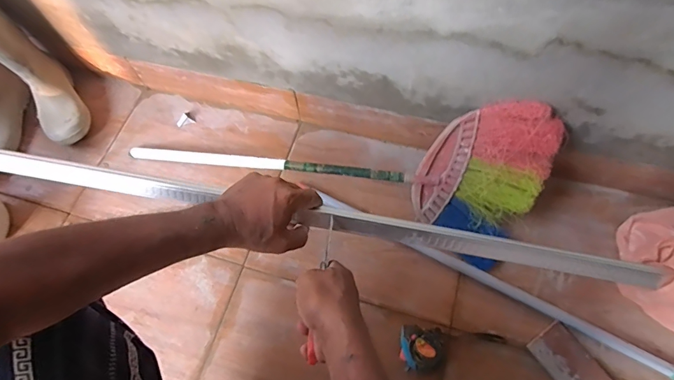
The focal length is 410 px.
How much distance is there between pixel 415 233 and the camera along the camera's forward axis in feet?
1.748

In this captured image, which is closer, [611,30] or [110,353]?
[110,353]

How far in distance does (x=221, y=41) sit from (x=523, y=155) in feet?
1.878

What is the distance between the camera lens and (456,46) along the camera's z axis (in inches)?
24.36

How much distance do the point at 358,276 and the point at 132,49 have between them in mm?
669

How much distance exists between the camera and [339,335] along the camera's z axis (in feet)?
1.265

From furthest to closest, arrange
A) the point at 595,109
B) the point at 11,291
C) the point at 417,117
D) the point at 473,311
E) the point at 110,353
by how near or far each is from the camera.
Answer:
the point at 417,117 > the point at 473,311 > the point at 595,109 > the point at 110,353 > the point at 11,291

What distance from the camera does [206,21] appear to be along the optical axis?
2.393ft

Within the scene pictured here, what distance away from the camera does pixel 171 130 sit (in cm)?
94.1

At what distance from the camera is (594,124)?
676 millimetres

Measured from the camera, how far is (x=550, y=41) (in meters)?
0.559

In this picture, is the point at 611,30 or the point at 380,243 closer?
the point at 611,30

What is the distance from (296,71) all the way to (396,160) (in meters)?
0.273

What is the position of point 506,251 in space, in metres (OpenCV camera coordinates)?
(0.220, 0.080, 0.532)

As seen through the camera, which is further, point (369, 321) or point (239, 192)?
point (369, 321)

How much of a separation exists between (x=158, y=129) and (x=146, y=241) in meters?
0.605

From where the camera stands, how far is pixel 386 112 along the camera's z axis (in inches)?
32.04

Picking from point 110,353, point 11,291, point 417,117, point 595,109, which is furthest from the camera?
point 417,117

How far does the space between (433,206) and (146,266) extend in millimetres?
520

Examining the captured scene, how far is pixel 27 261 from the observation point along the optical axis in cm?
34.7

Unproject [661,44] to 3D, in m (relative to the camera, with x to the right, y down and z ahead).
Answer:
(0.409, -0.183, 0.518)

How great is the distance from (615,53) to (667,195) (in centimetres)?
40.3

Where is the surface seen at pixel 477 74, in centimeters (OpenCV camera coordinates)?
(22.3, -18.2, 65.2)
